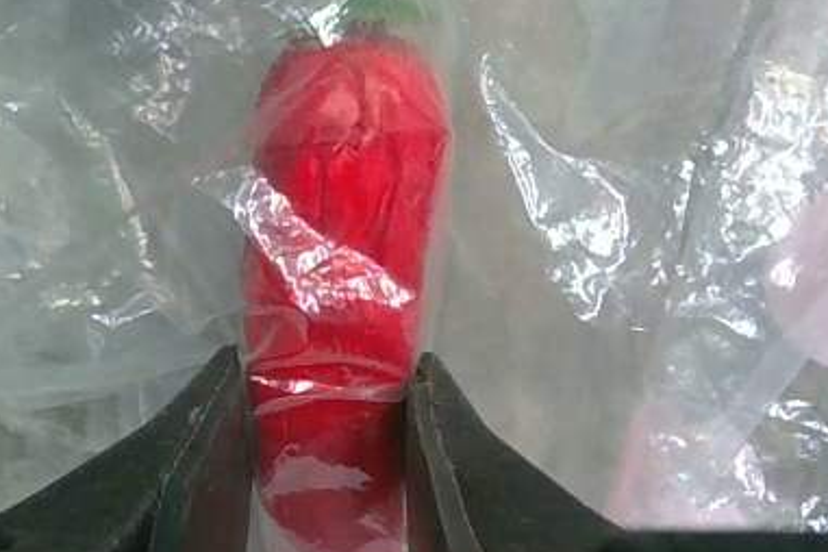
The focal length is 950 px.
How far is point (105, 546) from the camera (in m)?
0.07
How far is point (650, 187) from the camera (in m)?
0.20
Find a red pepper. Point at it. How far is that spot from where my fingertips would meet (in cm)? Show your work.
Where the fingertips would meet: at (328, 379), depth ≈ 14.9 cm
Red pepper: at (350, 118), depth ≈ 11.4 cm
Ahead = object depth − fingertip depth = 11.4 − 14.9 = -3.5 cm
Right of the fingertips ≈ 0.4 cm
Down from the fingertips ≈ -3.6 cm
Straight-line distance = √(ahead² + right² + down²) = √((-3.5)² + 0.4² + (-3.6)²) = 5.0 cm
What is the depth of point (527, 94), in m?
0.19
